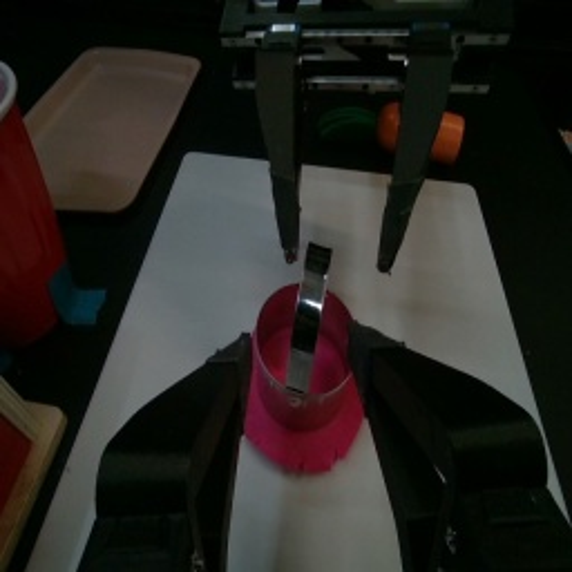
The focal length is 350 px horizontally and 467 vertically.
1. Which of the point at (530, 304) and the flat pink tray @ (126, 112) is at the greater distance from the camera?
The flat pink tray @ (126, 112).
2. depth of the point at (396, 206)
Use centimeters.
Around 18cm.
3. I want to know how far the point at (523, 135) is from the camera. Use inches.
Around 15in.
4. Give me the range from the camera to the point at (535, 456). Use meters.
Around 0.07m.
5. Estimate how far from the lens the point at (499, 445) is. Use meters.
Around 0.07m.
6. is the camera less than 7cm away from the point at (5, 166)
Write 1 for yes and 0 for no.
0
